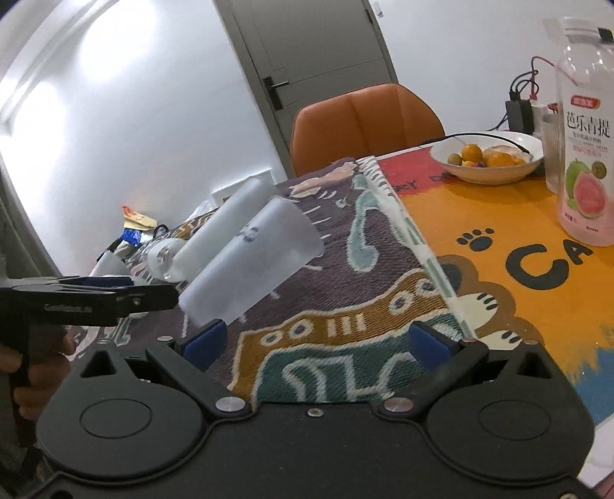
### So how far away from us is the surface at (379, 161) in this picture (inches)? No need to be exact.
22 in

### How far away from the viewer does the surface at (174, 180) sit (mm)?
1776 mm

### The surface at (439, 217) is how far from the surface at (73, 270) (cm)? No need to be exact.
314 cm

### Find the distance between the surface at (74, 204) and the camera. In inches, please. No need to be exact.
70 in

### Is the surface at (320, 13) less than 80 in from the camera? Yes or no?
yes

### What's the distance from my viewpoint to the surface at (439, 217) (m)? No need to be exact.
0.32 m

